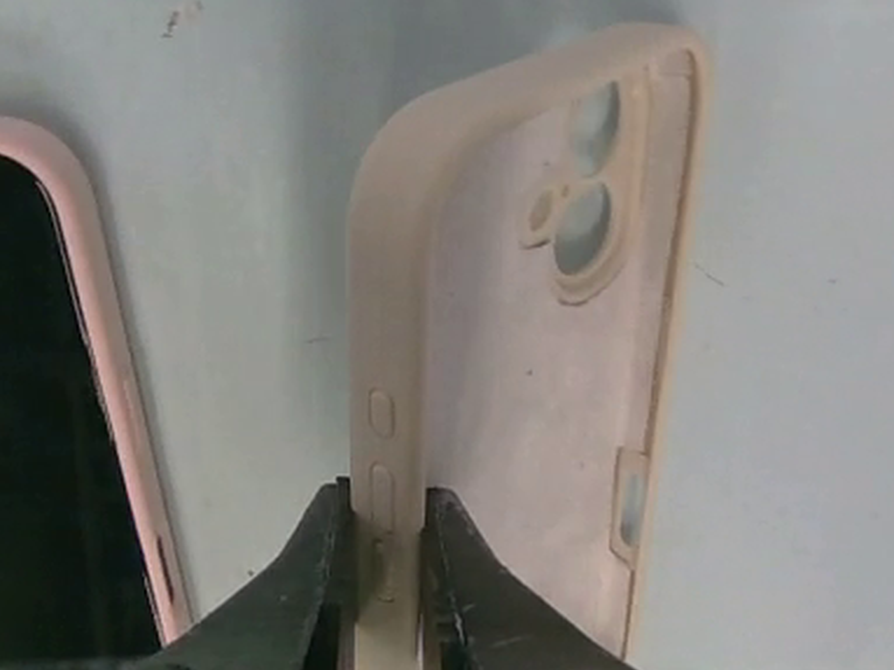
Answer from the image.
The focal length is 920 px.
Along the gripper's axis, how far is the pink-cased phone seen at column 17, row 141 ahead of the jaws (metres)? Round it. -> 0.05 m
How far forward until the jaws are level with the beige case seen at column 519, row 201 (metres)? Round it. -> 0.04 m
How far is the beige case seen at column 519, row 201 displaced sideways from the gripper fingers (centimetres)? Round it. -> right: 2 cm
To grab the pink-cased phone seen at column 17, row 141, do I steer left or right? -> left
